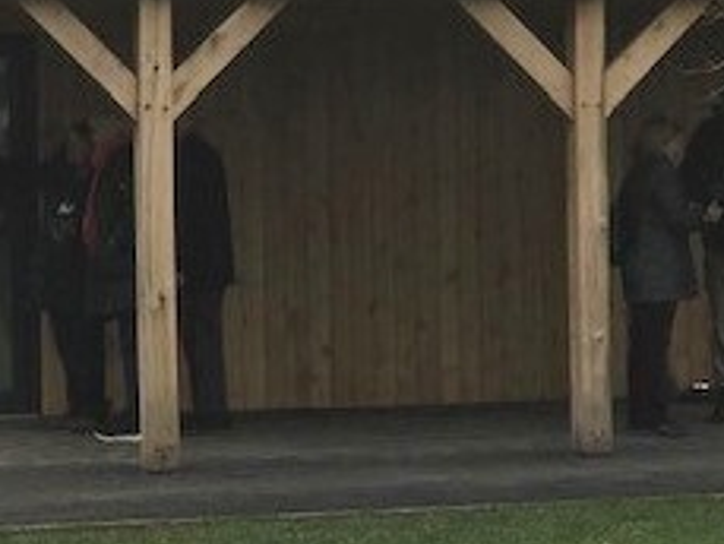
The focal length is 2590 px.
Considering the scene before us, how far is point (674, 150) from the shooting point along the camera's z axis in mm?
15622

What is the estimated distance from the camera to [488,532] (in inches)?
434

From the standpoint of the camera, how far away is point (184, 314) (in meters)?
15.4

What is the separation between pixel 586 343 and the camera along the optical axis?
13608 mm

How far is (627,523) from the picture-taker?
11.2 metres

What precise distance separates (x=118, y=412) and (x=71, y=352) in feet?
1.52

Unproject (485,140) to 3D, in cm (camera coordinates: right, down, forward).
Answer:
(81, -86, 1701)

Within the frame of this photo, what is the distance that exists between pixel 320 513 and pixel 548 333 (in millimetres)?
5657

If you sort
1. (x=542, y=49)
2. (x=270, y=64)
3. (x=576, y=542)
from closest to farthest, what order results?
(x=576, y=542) < (x=542, y=49) < (x=270, y=64)

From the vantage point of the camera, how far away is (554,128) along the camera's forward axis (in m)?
17.0

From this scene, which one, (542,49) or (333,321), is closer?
(542,49)

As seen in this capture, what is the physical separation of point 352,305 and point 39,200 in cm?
215

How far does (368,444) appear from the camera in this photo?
48.4ft

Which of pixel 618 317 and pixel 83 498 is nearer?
pixel 83 498

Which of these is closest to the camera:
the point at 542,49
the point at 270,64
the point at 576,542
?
the point at 576,542

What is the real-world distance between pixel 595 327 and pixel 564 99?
47.9 inches

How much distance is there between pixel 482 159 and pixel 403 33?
98 cm

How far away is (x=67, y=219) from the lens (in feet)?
50.0

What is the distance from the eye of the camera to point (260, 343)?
1674cm

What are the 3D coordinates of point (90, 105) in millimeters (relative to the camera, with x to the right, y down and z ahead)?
(-1718, -1051, 16487)

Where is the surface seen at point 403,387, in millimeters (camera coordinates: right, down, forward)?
(269, 753, 16959)

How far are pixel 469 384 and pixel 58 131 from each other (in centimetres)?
314

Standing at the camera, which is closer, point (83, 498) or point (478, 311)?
point (83, 498)
